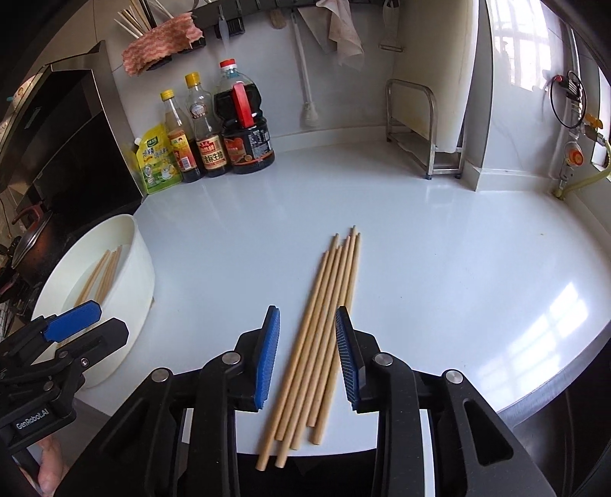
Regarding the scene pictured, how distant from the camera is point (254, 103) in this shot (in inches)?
15.26

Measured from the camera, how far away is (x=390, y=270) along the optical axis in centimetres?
24.7

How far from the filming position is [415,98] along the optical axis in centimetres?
31.4

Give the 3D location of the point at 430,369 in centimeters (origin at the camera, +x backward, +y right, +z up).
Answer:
(-16.8, 10.6, -9.3)

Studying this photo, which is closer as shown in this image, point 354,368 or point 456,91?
point 354,368

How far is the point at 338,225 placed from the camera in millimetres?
310

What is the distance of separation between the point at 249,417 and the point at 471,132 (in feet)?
1.670

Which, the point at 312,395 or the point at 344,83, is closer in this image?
the point at 312,395

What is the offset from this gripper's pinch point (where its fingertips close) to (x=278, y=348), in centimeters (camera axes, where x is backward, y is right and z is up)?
(-7.6, -2.7, -4.3)

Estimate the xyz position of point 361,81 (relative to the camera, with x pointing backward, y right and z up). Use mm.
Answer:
(-412, 124, 411)

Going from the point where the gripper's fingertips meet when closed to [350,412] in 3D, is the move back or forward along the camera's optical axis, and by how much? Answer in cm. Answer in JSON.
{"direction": "forward", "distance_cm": 2.8}

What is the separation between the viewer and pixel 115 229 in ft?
1.010

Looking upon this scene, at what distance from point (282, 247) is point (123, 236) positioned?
289 millimetres

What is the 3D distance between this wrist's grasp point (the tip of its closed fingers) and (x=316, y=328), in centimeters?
8.5

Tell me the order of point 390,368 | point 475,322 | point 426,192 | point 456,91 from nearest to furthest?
point 390,368 < point 475,322 < point 456,91 < point 426,192

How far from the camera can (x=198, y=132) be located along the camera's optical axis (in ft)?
1.394

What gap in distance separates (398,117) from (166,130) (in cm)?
53.0

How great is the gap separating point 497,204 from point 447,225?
0.140 m

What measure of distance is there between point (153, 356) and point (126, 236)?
9.00 inches

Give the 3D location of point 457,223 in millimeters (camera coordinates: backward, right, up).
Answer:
(-280, 212, 54)

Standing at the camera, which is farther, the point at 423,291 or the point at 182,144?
the point at 182,144

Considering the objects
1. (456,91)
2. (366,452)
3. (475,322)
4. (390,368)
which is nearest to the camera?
(390,368)

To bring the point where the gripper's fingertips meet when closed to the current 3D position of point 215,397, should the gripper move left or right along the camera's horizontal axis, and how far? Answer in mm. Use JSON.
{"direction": "left", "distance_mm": 28}

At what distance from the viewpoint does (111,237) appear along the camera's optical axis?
0.315 m

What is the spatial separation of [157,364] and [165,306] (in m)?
0.081

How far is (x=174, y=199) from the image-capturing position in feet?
1.539

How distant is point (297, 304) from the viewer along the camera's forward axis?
23.6 centimetres
